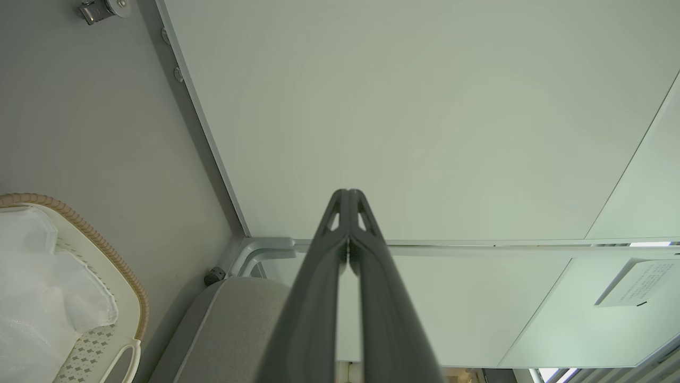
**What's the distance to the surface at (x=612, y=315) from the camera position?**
40.0 inches.

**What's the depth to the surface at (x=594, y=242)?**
31.9 inches.

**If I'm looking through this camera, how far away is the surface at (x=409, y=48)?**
21.4 inches.

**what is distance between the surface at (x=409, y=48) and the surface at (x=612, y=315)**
54.6 inches.

